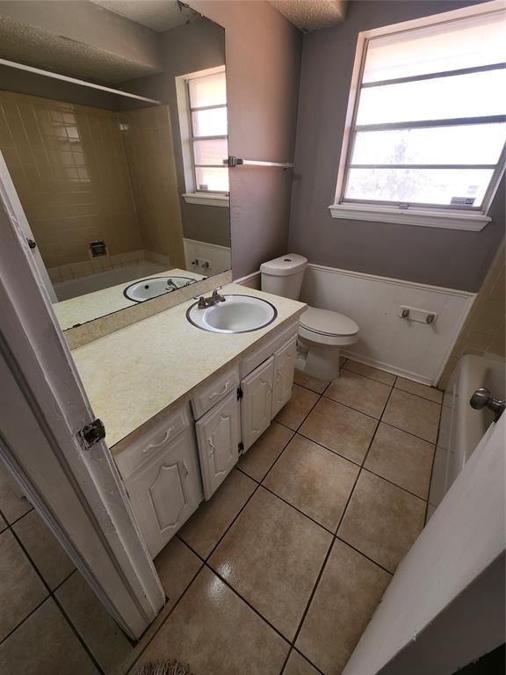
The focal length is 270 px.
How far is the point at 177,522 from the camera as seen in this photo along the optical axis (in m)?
1.08

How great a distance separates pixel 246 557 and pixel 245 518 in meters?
0.15

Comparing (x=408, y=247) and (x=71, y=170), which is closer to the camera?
(x=71, y=170)

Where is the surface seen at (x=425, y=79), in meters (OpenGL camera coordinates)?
(1.00, 1.49, -1.56)

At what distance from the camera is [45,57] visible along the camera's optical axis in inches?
31.6

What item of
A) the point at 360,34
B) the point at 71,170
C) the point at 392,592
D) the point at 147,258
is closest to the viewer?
the point at 392,592

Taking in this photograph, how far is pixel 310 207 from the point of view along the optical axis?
6.83ft

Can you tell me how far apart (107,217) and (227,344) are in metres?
0.69

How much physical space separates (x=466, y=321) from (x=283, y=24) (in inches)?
82.0

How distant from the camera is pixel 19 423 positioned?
0.40 metres

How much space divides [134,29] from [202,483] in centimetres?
178

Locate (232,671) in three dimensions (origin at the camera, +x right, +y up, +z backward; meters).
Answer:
(-0.07, -1.09, -0.88)

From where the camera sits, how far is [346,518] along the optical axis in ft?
4.22

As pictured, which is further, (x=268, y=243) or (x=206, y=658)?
(x=268, y=243)

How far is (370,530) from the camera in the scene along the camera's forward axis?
1.24m

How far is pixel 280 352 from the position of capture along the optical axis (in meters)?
1.42

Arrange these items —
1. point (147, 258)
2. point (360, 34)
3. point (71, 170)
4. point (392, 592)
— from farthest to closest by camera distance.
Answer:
point (360, 34), point (147, 258), point (71, 170), point (392, 592)

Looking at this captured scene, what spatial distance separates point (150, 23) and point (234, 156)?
60 centimetres

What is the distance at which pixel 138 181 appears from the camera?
3.69 ft

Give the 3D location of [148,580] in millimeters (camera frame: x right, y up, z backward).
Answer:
(-329, -760, -844)

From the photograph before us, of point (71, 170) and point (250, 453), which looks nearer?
point (71, 170)

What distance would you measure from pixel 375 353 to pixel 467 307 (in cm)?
70

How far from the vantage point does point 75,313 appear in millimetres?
1051
